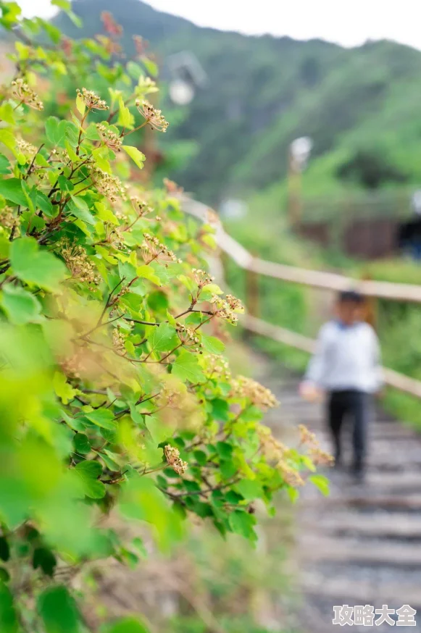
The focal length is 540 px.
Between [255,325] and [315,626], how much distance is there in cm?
381

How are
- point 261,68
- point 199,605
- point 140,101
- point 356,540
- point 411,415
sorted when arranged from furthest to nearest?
point 261,68 → point 411,415 → point 356,540 → point 199,605 → point 140,101

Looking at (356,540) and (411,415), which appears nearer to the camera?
(356,540)

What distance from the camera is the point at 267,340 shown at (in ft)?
20.0

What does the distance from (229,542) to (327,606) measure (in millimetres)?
582

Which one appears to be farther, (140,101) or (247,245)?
(247,245)

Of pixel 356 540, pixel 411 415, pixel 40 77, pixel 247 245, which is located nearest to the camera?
pixel 40 77

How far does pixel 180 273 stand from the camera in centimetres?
88

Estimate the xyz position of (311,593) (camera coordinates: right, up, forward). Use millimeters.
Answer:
(517, -1413, 2742)

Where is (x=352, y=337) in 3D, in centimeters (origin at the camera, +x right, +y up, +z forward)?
(86, -12, 325)

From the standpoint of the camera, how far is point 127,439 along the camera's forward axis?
1.74ft

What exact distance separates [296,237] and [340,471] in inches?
585

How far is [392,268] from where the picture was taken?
741 cm

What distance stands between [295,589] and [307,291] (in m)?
5.03

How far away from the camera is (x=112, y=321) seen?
718 millimetres

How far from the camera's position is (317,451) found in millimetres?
1012

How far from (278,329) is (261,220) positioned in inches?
450

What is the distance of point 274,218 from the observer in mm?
19875

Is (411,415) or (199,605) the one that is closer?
(199,605)

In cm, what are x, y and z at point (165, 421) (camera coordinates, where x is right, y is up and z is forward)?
(-6, -14, 72)

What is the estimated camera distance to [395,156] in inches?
981

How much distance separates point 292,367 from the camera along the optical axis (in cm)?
554

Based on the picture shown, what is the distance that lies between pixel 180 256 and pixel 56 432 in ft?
2.50
